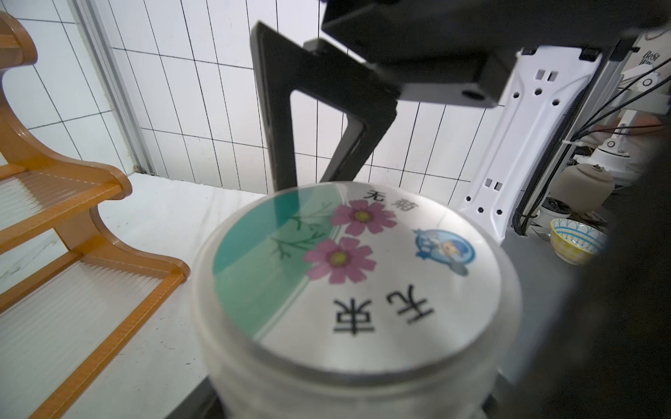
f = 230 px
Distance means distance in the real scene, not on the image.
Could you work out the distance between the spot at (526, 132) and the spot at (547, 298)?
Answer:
0.327 metres
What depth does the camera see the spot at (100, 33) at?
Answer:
0.500 metres
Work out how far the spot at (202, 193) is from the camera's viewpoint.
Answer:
0.549 metres
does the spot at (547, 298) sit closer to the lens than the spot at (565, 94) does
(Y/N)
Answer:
N
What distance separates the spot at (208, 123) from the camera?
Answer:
0.565 metres
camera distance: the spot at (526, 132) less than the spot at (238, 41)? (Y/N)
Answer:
Y
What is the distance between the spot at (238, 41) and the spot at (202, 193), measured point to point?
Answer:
0.317 metres
